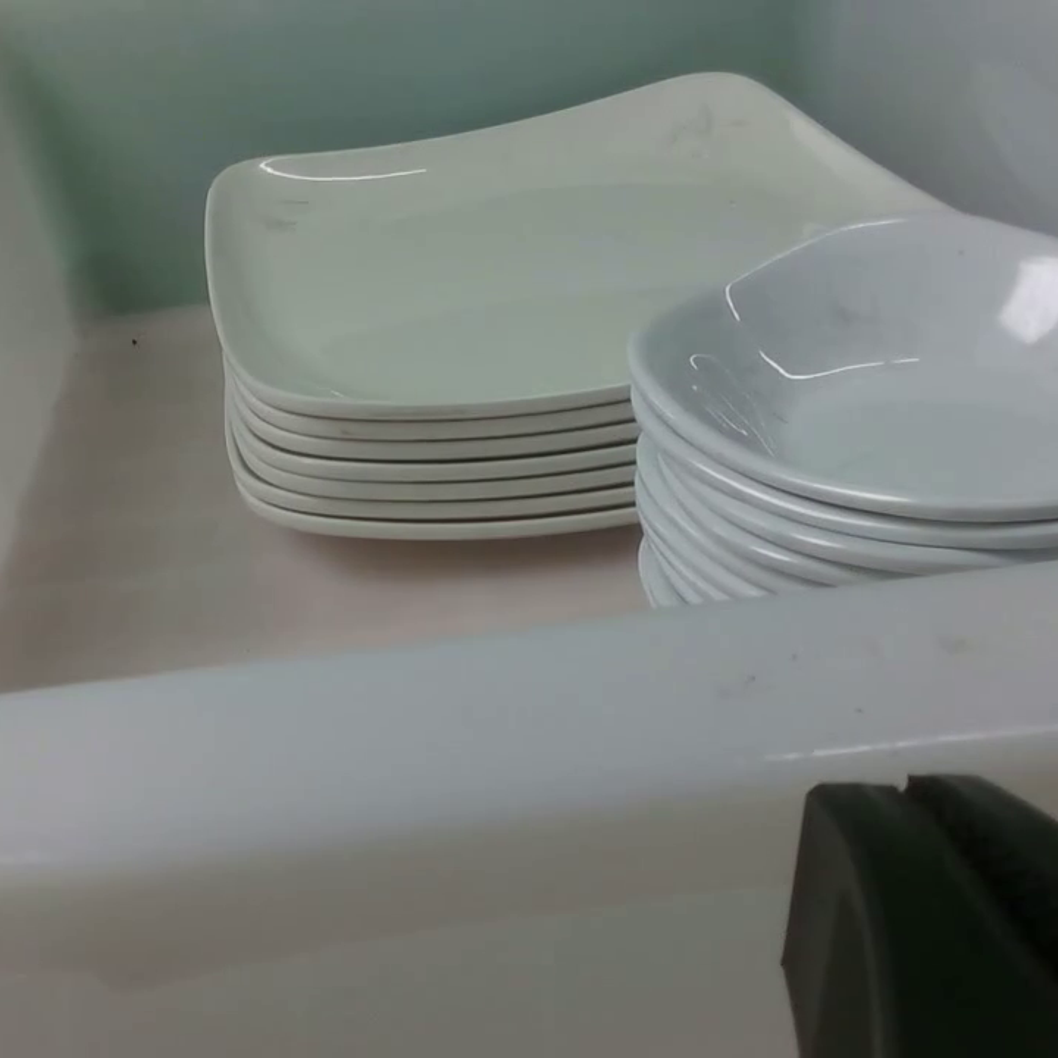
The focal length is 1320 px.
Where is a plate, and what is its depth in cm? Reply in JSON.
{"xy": [445, 269], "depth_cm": 51.4}
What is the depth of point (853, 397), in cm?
32.1
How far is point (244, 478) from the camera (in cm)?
41.3
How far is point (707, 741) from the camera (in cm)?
13.1
